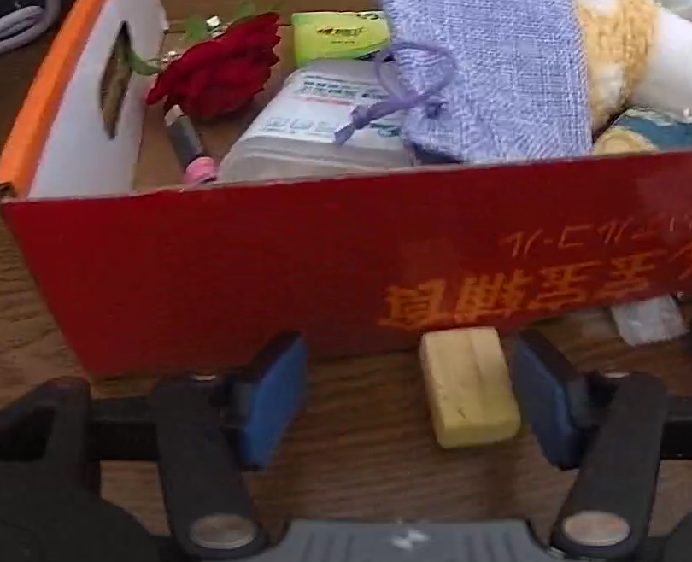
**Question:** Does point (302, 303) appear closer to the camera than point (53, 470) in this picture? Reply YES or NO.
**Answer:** NO

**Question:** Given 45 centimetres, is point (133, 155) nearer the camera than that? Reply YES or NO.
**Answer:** YES

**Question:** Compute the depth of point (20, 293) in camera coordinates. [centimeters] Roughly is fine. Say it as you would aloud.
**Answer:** Twenty centimetres

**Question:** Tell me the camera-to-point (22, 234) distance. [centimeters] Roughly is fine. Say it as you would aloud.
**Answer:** Thirteen centimetres

